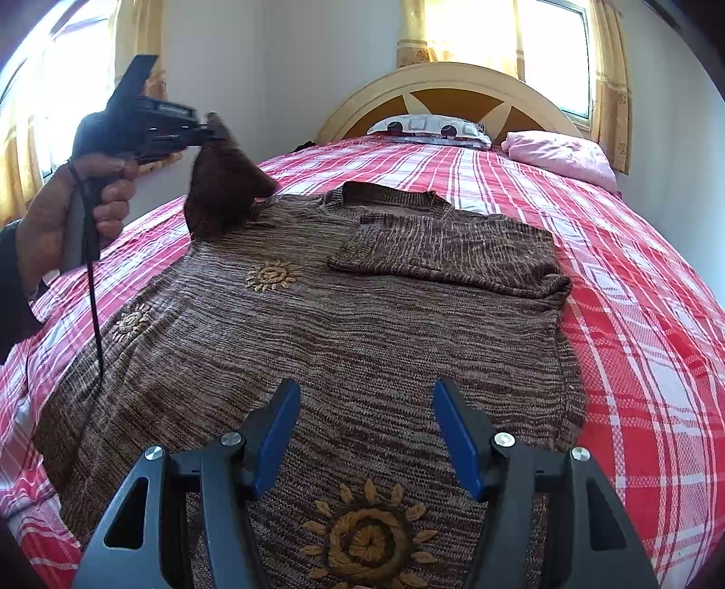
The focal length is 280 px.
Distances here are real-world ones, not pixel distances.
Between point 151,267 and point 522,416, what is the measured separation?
433 millimetres

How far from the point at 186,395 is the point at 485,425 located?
6.39 inches

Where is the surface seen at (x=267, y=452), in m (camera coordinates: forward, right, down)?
(0.070, -0.029, 0.041)

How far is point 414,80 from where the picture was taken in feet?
4.037

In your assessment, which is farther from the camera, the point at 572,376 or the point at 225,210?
the point at 225,210

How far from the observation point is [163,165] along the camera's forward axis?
1.095 m

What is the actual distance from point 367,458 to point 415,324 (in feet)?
0.309

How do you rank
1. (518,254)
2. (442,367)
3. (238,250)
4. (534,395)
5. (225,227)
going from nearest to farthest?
(534,395), (442,367), (518,254), (238,250), (225,227)

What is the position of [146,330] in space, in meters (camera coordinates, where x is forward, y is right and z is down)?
(0.191, -0.195, 0.016)

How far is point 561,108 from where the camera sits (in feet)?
3.388

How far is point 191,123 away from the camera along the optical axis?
0.176 meters

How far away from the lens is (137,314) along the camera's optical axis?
20.8cm

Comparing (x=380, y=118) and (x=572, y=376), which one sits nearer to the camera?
(x=572, y=376)

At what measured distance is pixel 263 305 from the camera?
209 millimetres

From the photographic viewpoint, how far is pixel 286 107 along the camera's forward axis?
163.1 centimetres

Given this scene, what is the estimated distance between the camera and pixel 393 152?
859mm

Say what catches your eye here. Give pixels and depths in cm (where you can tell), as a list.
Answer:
- red plaid bedspread (635, 325)
- brown knit sweater (343, 343): 17.2 cm

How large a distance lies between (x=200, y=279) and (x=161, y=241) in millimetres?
242
